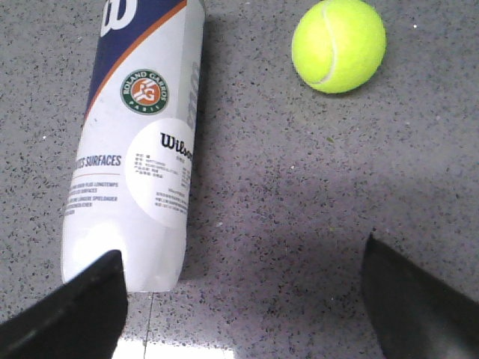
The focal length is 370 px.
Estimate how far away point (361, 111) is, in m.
0.296
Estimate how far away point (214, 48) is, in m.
0.319
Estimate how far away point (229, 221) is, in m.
0.274
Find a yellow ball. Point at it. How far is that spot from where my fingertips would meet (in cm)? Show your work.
Where the fingertips would meet: pixel (246, 271), depth ≈ 11.7 cm
Yellow ball: pixel (338, 46), depth ≈ 25.0 cm
Ahead = object depth - fingertip depth = 25.0 - 11.7 = 13.3 cm
Right of the fingertips ≈ 6.6 cm
Down from the fingertips ≈ -11.6 cm
Total distance = sqrt(ahead^2 + right^2 + down^2) = sqrt(13.3^2 + 6.6^2 + (-11.6)^2) = 18.8 cm
